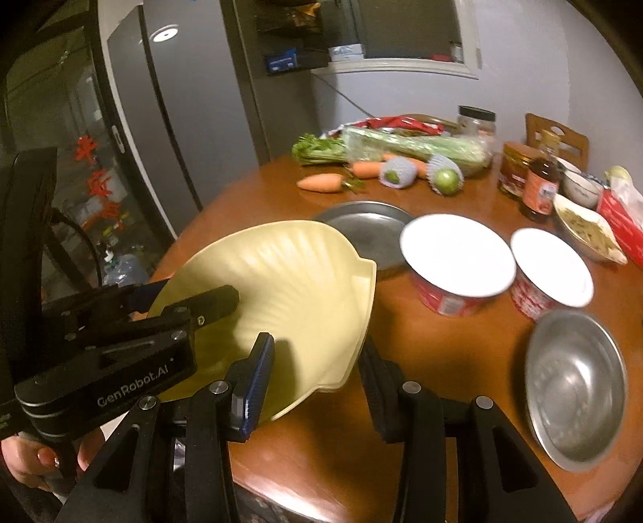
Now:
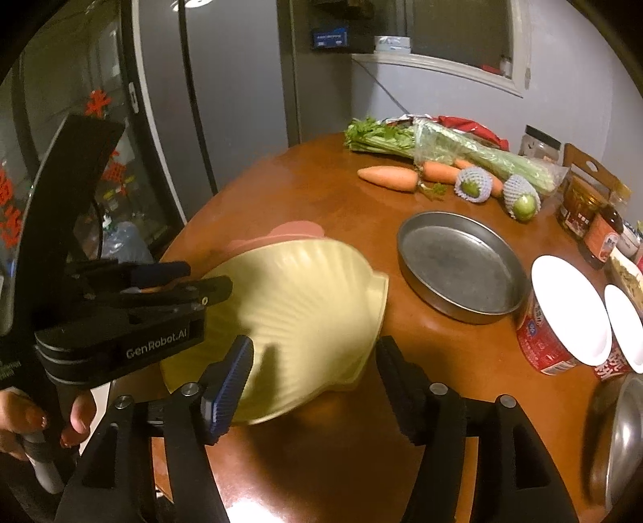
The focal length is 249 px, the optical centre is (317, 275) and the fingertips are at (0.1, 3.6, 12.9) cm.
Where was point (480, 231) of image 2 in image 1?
[385, 209]
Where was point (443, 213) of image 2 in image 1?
[353, 203]
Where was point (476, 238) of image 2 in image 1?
[383, 216]
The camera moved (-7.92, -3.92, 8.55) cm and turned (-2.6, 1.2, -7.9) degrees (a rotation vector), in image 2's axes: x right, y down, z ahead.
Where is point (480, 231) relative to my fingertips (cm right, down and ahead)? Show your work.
Same point in image 1: (385, 209)
Lens distortion: too large to triangulate
Depth ≈ 23.0 cm
Right of the camera ≈ 18.1 cm
Down from the camera ≈ -4.9 cm
From the fingertips = (right, down, depth) − fingertips = (18.1, -4.9, 23.0) − (0.1, 3.6, 12.9) = (18.0, -8.5, 10.1) cm
Would the fingertips close on that exact spot? no
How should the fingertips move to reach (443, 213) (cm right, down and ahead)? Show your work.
Same point in image 1: (353, 203)
Lens distortion: too large to triangulate
Depth ≈ 24.2 cm
Right of the camera ≈ 13.8 cm
Down from the camera ≈ -6.8 cm
From the fingertips = (right, down, depth) − fingertips = (13.8, -6.8, 24.2) − (0.1, 3.6, 12.9) = (13.7, -10.4, 11.3) cm
Would the fingertips close on that exact spot? no
